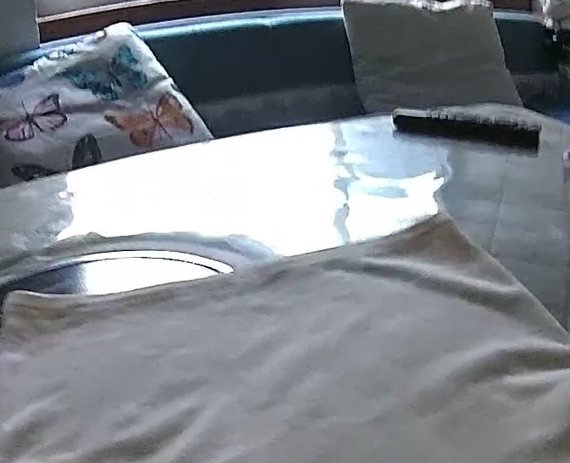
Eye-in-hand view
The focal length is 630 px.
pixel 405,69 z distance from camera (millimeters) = 2029
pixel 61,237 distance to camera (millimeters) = 468
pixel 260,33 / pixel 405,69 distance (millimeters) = 484
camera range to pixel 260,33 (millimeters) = 1957
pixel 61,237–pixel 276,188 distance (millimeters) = 178
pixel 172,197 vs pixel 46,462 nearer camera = pixel 46,462
